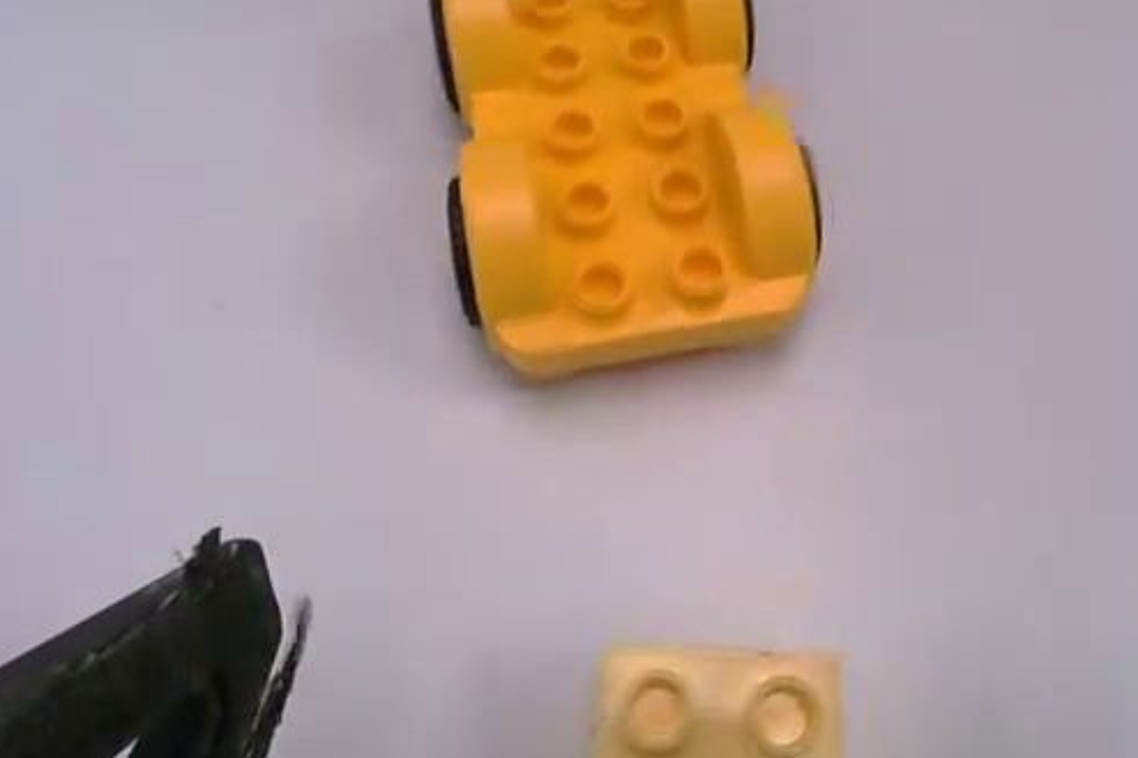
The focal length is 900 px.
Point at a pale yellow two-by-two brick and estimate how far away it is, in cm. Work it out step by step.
Location: (717, 733)
Edge pixels: (597, 728), (841, 728)
Size in pixels = 841 - 597 = 244 px
True size ≈ 3.1 cm
Depth = focal length × true size / size in pixels = 900 × 3.1 / 244 = 11.4 cm
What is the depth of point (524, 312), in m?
0.142
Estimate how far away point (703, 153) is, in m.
0.158
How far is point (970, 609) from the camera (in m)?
0.143
